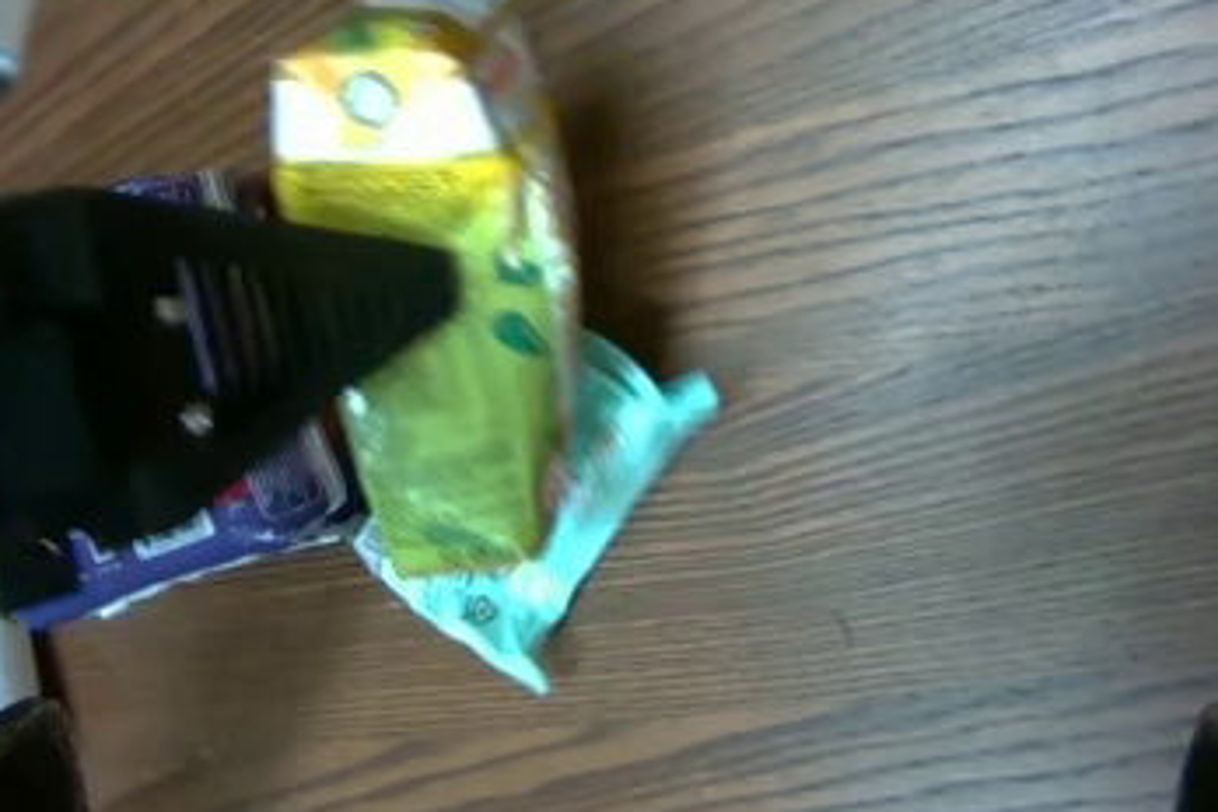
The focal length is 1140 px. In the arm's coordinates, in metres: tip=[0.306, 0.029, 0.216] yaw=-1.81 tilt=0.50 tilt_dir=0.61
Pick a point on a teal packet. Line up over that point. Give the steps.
Teal packet: at (498, 610)
Going straight down, the gripper lands at: (954, 399)
Gap right in the image ≈ -0.128 m
Gap up in the image ≈ -0.069 m
Image right, in the arm's axes = (cos(yaw), sin(yaw)) = (cos(-1.81), sin(-1.81)) = (-0.237, -0.972)
Image up, in the arm's axes = (-sin(yaw), cos(yaw)) = (0.972, -0.237)
Move = gap right · image right + gap up · image up = -0.128 · (-0.237, -0.972) + (-0.069) · (0.972, -0.237) = (-0.037, 0.141) m
New position = tip + move = (0.306, 0.029) + (-0.037, 0.141) = (0.269, 0.170) m
Length of the move = √((-0.037)² + 0.141²) = 0.146 m
Lined up to begin with (within 0.02 m)? 0.146 ≥ 0.02, so no
